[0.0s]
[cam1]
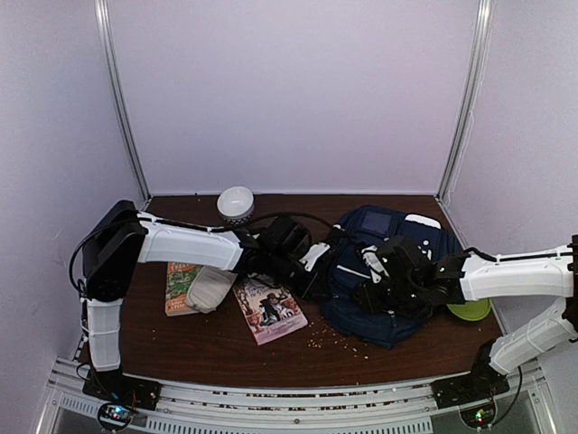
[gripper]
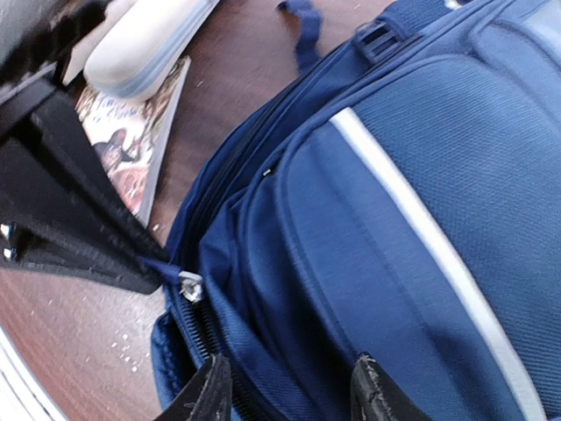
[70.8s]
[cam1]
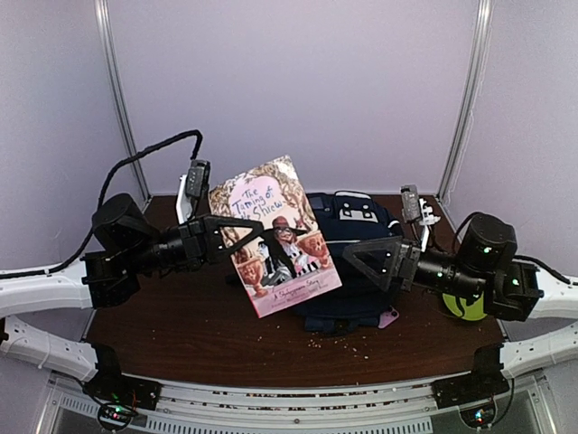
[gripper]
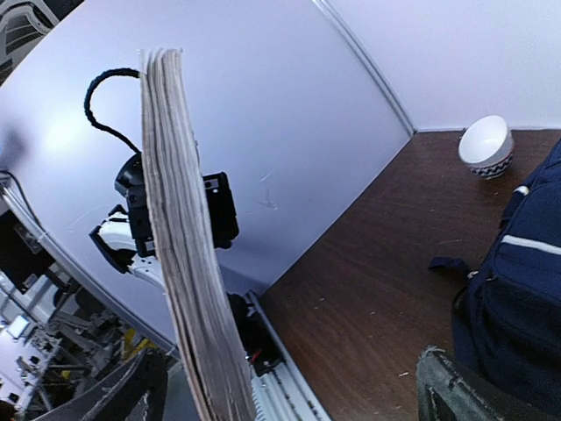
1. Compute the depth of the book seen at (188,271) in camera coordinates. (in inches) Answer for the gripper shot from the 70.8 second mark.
4.6 inches
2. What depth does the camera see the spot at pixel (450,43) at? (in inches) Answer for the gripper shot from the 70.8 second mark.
21.7 inches
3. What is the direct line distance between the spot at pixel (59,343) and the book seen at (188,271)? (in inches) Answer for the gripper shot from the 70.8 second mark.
163.7 inches
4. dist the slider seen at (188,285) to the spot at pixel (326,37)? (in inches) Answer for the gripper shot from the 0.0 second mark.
8.9 inches
